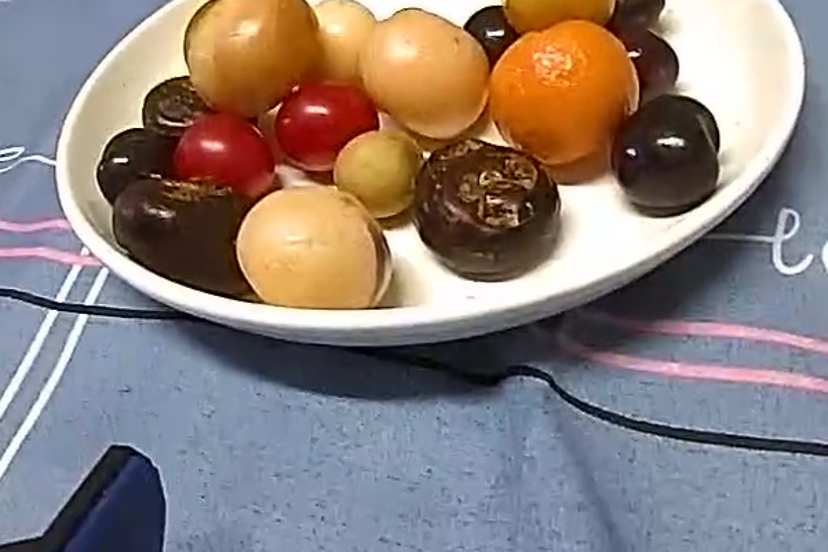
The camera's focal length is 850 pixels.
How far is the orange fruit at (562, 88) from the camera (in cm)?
25.2
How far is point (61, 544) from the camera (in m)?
0.08
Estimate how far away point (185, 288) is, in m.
0.20
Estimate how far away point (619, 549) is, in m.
0.17
